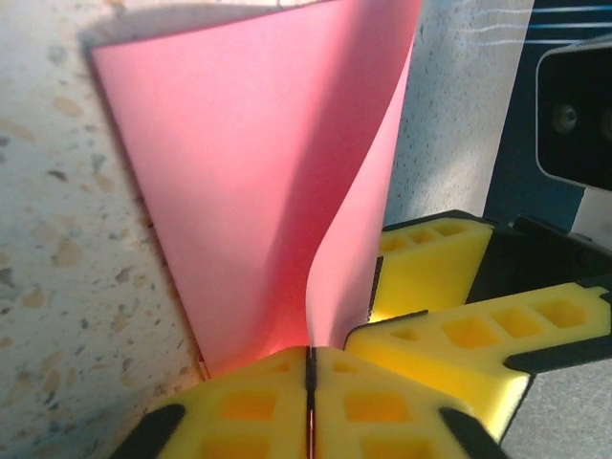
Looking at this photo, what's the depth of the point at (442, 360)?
About 80 mm
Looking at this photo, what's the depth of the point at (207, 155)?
About 64 mm
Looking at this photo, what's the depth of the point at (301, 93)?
About 78 mm
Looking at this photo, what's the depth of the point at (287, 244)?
About 85 mm
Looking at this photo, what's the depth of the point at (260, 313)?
About 86 mm
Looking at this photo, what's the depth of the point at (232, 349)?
About 85 mm
